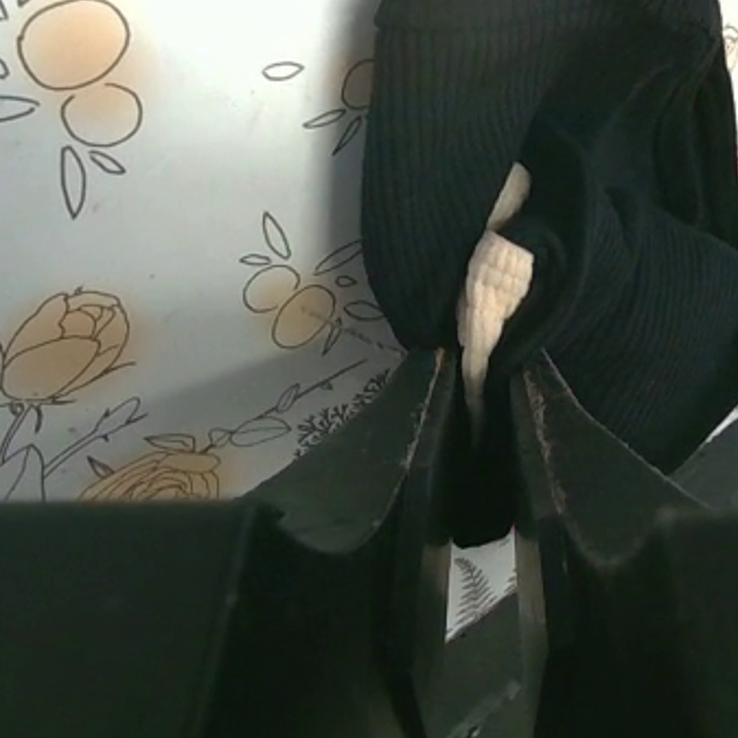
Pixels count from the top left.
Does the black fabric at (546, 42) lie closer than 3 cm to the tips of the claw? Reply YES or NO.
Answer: NO
